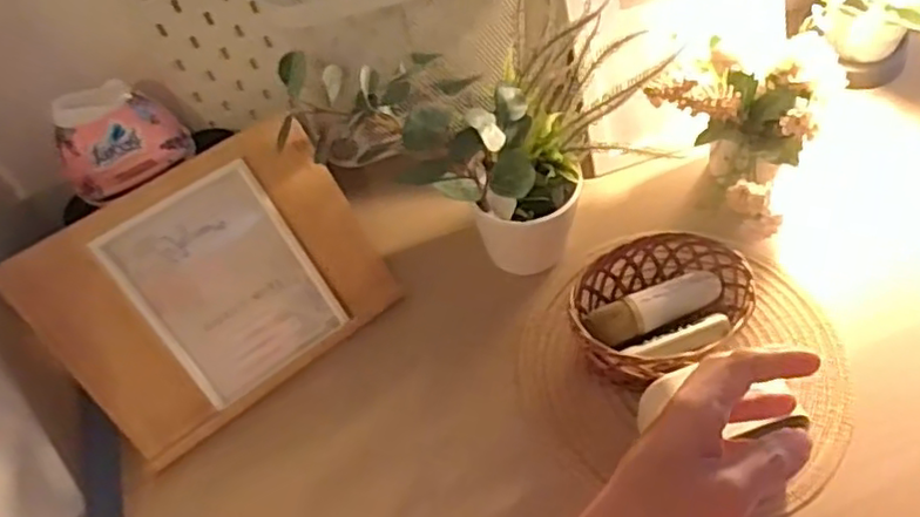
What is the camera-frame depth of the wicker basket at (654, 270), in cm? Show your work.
Edges: (580, 342), (744, 257)
True size across the line of sight ≈ 16.3 cm
Size in the image = √((744 − 580)² + (342 − 257)²) = 185 px
Focal length ≈ 740 px
Depth = focal length × true size / size in the image = 740 × 16.3 / 185 = 65.2 cm
